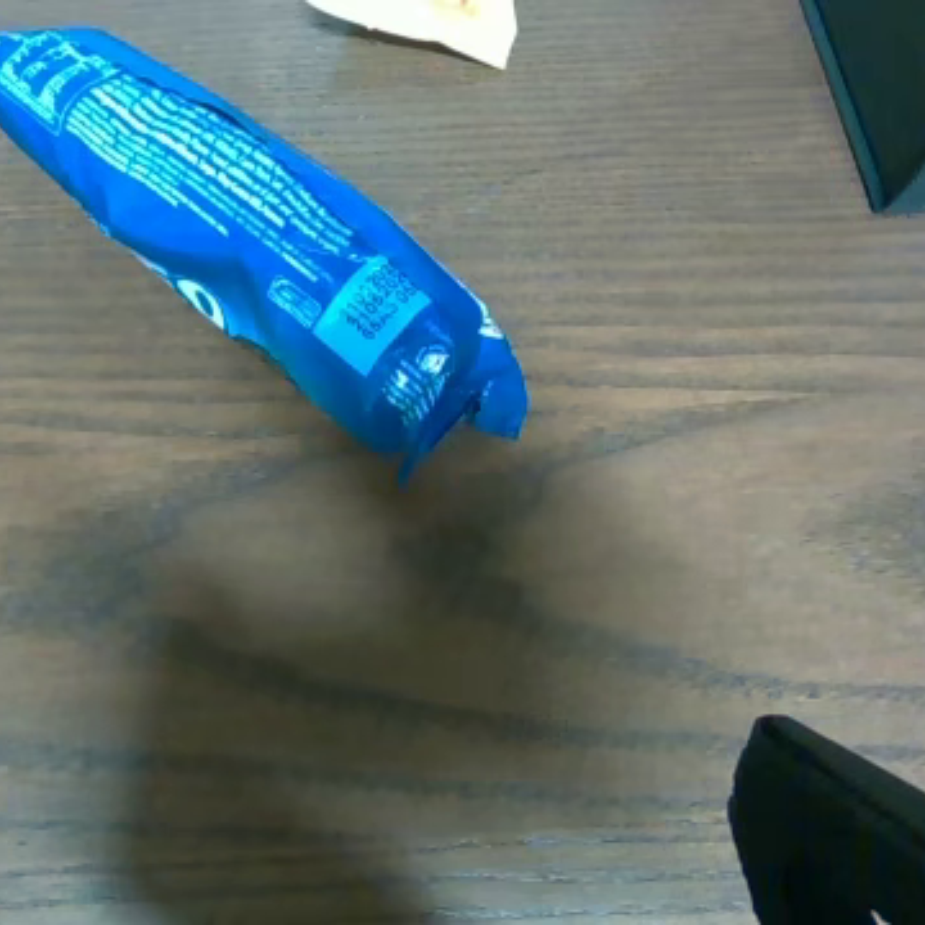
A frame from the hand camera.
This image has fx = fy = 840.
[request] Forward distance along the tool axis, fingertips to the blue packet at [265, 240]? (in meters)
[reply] 0.12 m.
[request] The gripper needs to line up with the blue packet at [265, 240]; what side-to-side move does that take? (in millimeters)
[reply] Something like 17 mm left.
